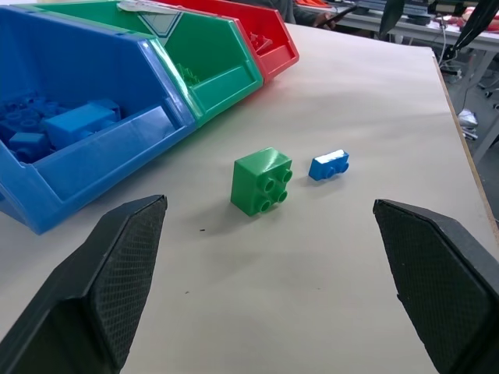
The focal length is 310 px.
<question>So in this shot, is the blue block located at (x=331, y=164) right or left of the blue bin located at (x=66, y=177)?</question>
<answer>right</answer>
<question>Relative to where the blue block located at (x=331, y=164) is, is the blue bin located at (x=66, y=177) closer to the lens or farther from it?</question>
<answer>closer</answer>
